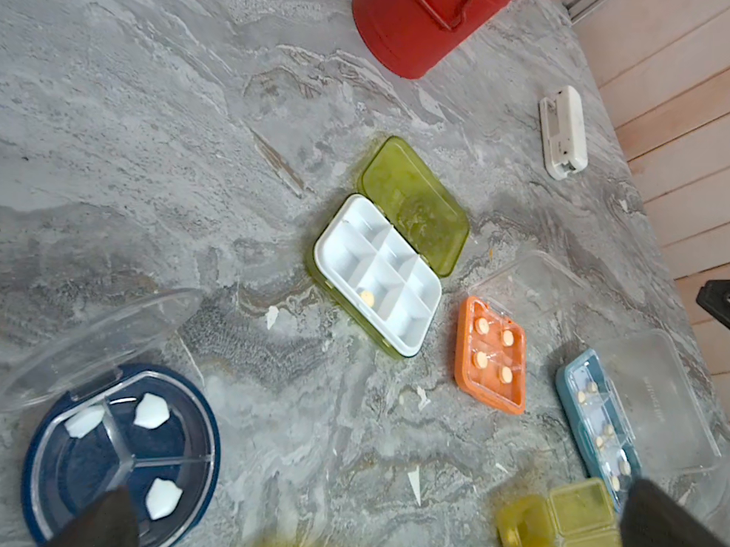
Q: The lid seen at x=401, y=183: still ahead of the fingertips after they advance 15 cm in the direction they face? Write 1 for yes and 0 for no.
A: 1
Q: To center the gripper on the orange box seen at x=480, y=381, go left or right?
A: right
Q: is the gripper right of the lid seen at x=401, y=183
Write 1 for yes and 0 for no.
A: 0
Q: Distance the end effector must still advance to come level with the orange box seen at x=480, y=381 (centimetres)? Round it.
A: 21 cm
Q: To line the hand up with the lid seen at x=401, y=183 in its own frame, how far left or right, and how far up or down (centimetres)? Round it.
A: 2 cm right, then 6 cm down
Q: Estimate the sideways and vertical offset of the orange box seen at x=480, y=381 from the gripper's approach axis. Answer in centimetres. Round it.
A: 7 cm right, then 17 cm down
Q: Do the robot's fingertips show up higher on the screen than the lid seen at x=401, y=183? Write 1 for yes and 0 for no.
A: 0
